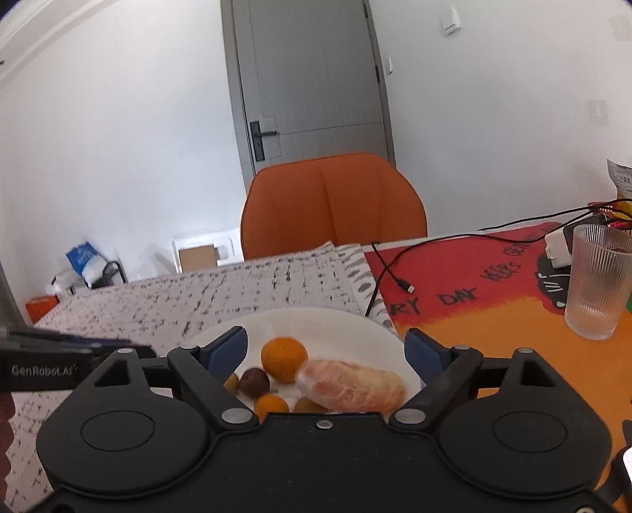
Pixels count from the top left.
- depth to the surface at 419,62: 1014mm
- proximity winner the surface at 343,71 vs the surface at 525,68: The surface at 525,68
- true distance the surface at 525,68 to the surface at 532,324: 654mm
